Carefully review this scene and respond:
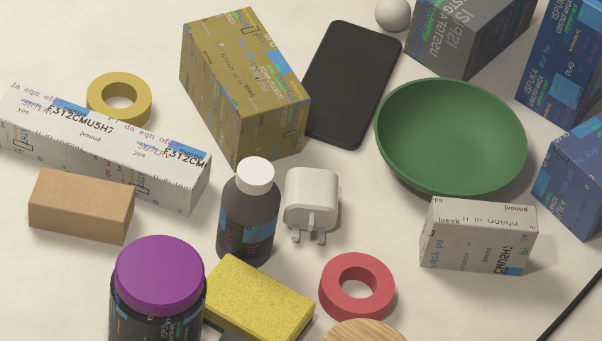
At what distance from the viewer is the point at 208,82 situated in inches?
48.06

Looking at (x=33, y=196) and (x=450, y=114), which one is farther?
(x=450, y=114)

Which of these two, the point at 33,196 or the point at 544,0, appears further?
the point at 544,0

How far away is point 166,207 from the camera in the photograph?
1191 millimetres

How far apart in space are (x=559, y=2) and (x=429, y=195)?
0.20 m

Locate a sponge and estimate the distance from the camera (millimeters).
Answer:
(254,303), 1111 millimeters

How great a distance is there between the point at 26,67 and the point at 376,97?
0.33 meters

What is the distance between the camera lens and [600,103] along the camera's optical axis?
1.34m

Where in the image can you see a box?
(81, 206)

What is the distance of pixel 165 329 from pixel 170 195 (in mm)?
179

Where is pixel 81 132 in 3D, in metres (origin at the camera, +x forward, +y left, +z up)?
(1.187, 0.187, 0.032)

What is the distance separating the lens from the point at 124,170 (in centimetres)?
117.5

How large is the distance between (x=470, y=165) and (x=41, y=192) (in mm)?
387

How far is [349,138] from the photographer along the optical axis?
4.133 feet

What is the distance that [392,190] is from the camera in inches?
48.74

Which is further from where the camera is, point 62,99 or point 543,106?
point 543,106

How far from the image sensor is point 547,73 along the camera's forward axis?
1283 mm

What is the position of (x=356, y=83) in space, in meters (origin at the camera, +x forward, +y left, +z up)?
(1.305, -0.052, 0.082)

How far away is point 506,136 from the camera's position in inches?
50.05
